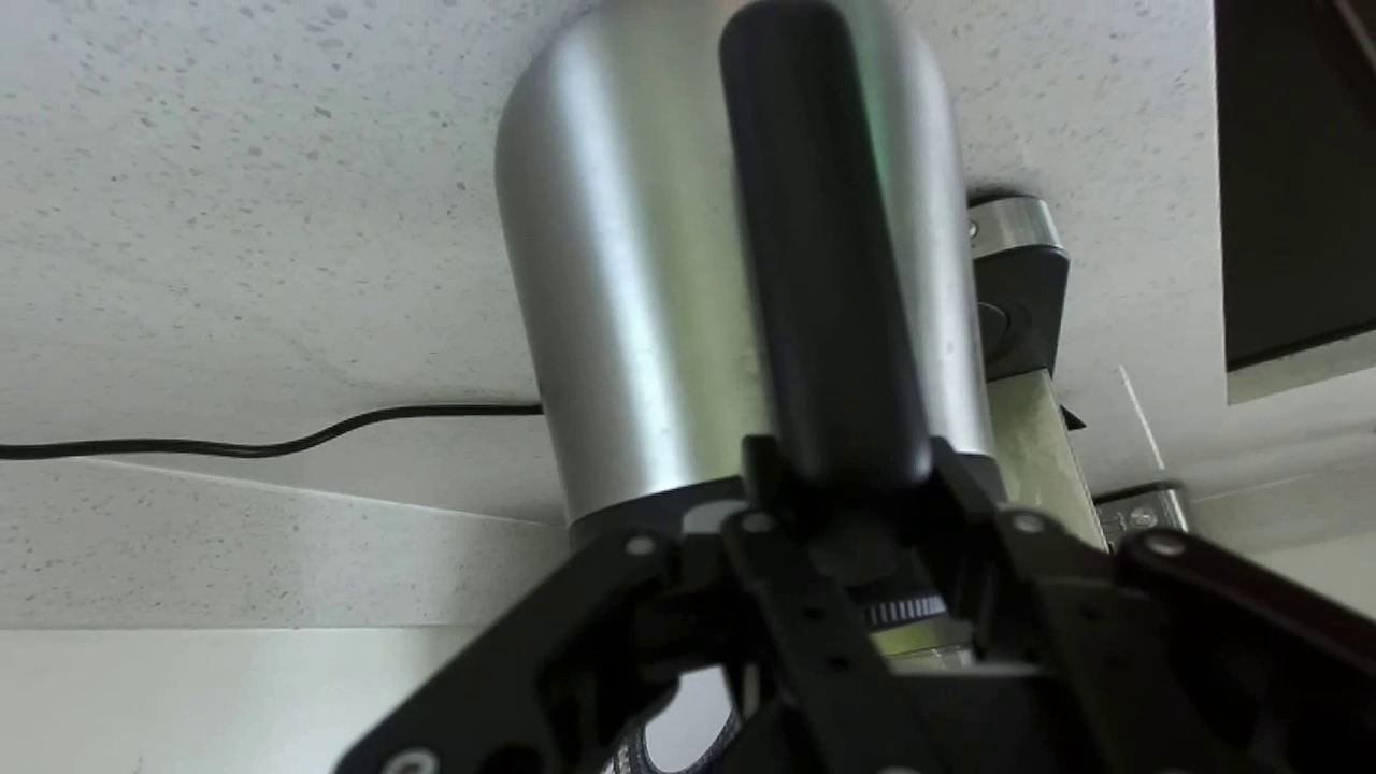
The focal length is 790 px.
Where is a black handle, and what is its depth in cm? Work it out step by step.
Location: (823, 277)
Endpoints: (748, 261), (888, 234)
Size in pixels = √((888 − 748)² + (261 − 234)²) = 143 px
Real size ≈ 2.9 cm
Depth = focal length × real size / size in pixels = 790 × 2.9 / 143 = 16.0 cm
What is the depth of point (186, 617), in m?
0.520
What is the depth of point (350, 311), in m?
0.379
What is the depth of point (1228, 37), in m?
0.865
